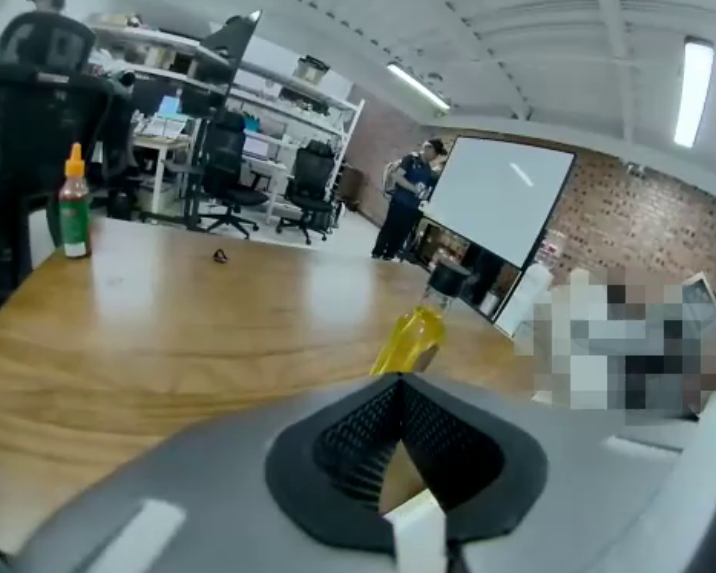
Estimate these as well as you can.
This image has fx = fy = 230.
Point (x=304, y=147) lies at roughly 2.6 metres from the camera.
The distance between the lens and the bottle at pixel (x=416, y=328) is 0.2 metres.
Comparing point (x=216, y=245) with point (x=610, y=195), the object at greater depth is point (x=610, y=195).
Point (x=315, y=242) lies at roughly 2.8 metres from the camera.
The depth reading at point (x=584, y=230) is 1.8 metres.
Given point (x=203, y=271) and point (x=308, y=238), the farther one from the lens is point (x=308, y=238).
